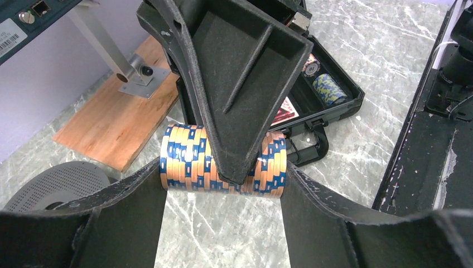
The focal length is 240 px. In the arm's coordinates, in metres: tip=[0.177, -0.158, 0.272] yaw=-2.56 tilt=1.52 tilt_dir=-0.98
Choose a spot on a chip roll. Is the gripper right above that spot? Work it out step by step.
Chip roll: pixel (184, 162)
Going straight down, the gripper lands at: (226, 163)
Offset right in the picture: about -0.016 m
Offset up in the picture: about -0.012 m
Picture right, in the arm's axes = (cos(yaw), sin(yaw)) = (cos(-2.56), sin(-2.56)) = (-0.836, -0.549)
Picture up, in the arm's axes = (-sin(yaw), cos(yaw)) = (0.549, -0.836)
Move = offset right * picture right + offset up * picture up = -0.016 * (-0.836, -0.549) + (-0.012) * (0.549, -0.836) = (0.007, 0.019) m
Target = tip + move = (0.177, -0.158) + (0.007, 0.019) = (0.184, -0.139) m
Length of the move = sqrt(0.007^2 + 0.019^2) = 0.02025 m
Lined up (within 0.02 m)? 0.02025 >= 0.02, so no
